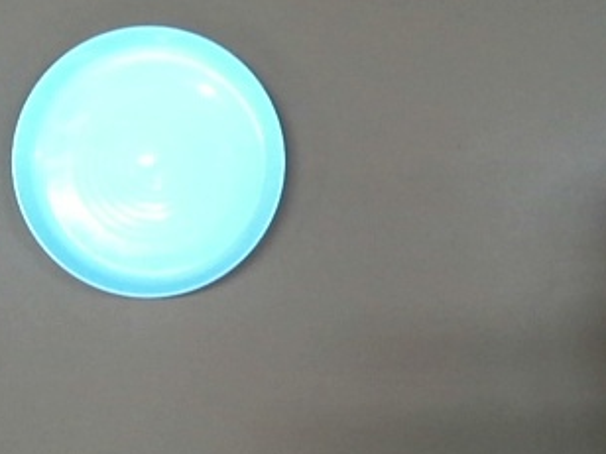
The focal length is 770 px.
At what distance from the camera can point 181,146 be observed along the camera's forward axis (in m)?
0.537

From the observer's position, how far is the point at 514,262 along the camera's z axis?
550 mm

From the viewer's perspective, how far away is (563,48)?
0.560 m

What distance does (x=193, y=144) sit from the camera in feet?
1.762

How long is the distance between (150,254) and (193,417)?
119 millimetres

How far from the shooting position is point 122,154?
534 millimetres

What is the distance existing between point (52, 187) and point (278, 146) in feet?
0.523

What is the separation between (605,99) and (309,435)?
32.4 centimetres

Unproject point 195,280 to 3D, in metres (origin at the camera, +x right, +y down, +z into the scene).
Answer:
(-0.074, 0.037, 0.524)

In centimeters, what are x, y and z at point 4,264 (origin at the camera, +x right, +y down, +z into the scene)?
(-20.8, 2.6, 52.8)

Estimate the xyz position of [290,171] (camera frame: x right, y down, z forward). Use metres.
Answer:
(-0.009, -0.039, 0.544)

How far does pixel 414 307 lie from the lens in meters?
0.544

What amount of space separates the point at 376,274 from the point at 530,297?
0.370ft

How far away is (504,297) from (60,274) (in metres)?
0.316

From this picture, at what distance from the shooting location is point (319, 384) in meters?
0.538

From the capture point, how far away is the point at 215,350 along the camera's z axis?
0.534 metres

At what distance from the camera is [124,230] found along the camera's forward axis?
53.1cm

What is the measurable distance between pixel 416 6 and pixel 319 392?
285 mm
